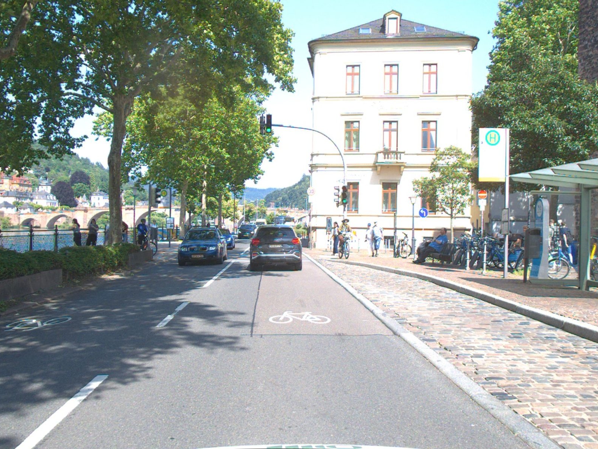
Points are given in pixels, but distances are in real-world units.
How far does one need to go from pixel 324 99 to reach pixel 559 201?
34.5 m

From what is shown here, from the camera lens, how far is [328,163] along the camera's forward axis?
43023 mm

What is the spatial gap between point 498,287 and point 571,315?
417 centimetres

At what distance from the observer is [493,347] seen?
7400 millimetres

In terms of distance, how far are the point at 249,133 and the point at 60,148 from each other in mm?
21581

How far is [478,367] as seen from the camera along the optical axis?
6340 millimetres

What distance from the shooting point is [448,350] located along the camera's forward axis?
7.36 meters

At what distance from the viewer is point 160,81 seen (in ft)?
56.6

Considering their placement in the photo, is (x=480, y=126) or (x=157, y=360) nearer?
(x=157, y=360)

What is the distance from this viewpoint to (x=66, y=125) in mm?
22618

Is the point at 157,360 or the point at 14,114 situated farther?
the point at 14,114

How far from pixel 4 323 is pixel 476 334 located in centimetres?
771

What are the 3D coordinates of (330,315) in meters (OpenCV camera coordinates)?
(0.53, 1.47, 10.28)

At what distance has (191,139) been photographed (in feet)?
147

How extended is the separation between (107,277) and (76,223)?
431 inches

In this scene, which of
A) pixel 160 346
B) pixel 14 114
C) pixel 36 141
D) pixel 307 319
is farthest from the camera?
pixel 36 141

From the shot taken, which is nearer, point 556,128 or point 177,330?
point 177,330

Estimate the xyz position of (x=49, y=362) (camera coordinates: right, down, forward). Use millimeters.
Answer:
(-2883, 1510, 6892)

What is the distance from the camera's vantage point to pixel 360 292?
43.3 feet

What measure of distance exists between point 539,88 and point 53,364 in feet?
51.8

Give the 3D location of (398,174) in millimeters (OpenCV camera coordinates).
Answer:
(6949, -3330, 42579)

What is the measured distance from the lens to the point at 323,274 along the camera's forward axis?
1859 cm

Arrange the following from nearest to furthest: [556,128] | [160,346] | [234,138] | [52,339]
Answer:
1. [160,346]
2. [52,339]
3. [556,128]
4. [234,138]
